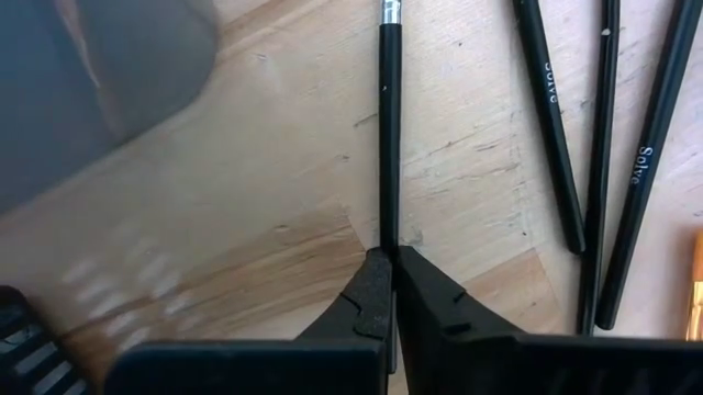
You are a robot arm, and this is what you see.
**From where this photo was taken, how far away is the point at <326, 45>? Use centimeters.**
Looks like 9cm.

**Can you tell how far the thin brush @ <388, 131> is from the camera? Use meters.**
Somewhere near 0.10m.

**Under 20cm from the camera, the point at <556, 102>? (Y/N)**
Y

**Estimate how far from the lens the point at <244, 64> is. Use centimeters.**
9cm.

